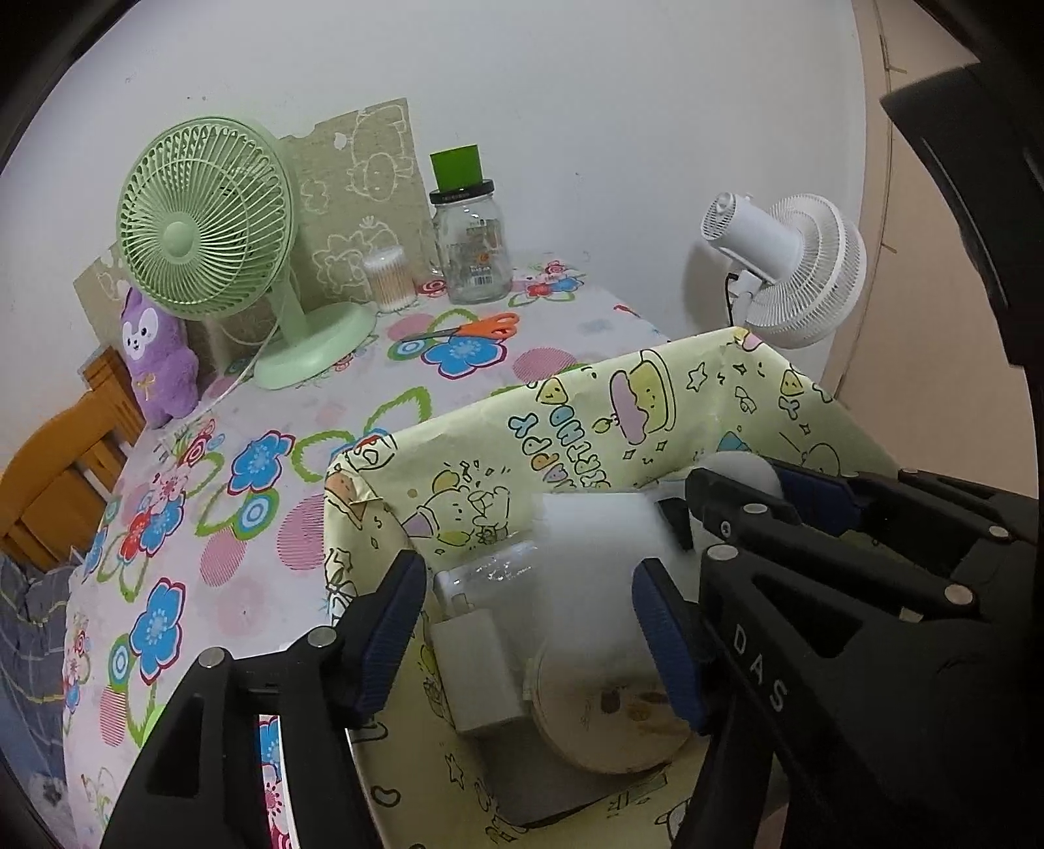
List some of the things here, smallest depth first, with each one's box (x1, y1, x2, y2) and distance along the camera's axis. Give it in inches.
- round wooden lid: [530, 649, 692, 774]; 4.8 in
- white foam block: [431, 609, 527, 734]; 5.0 in
- white foam block: [533, 492, 679, 686]; 5.7 in
- yellow patterned box: [324, 328, 897, 849]; 6.3 in
- clear plastic package: [434, 535, 540, 675]; 7.4 in
- orange scissors: [400, 312, 519, 342]; 15.6 in
- glass jar: [429, 180, 512, 304]; 16.0 in
- cotton swab container: [363, 245, 418, 313]; 17.7 in
- white fan: [701, 193, 867, 349]; 18.2 in

